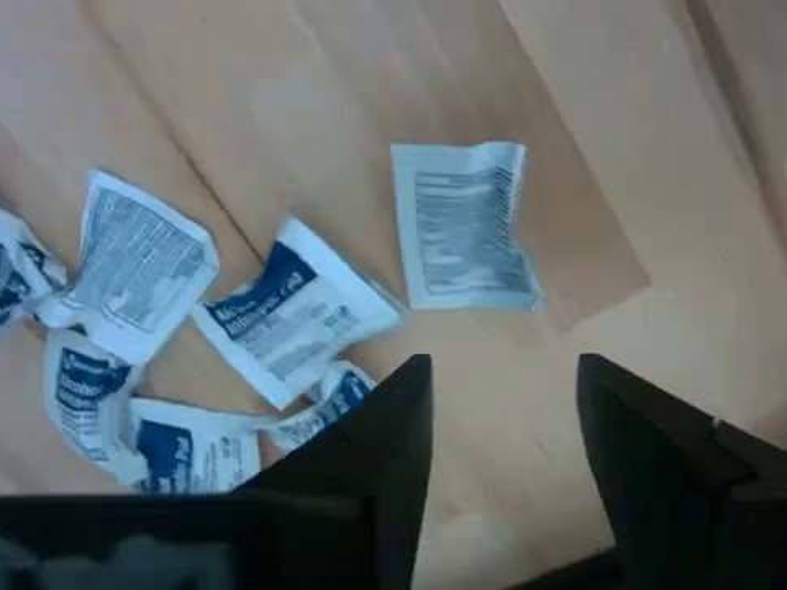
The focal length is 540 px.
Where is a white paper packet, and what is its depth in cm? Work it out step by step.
Pixel: (197, 443)
Edge pixels: (137, 443), (260, 463)
Apparent size = sqrt((260 - 137)^2 + (463 - 443)^2) = 125 px
Actual size ≈ 4.3 cm
Distance from the camera = focal length * actual size / apparent size = 540 * 4.3 / 125 = 18.6 cm
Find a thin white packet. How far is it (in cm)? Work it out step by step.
Pixel: (150, 263)
Edge pixels: (81, 251), (194, 303)
Apparent size = sqrt((194 - 81)^2 + (303 - 251)^2) = 124 px
Actual size ≈ 3.5 cm
Distance from the camera = focal length * actual size / apparent size = 540 * 3.5 / 124 = 15.2 cm
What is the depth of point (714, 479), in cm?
6.1
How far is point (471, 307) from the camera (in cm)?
15.8
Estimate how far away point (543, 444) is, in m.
0.174
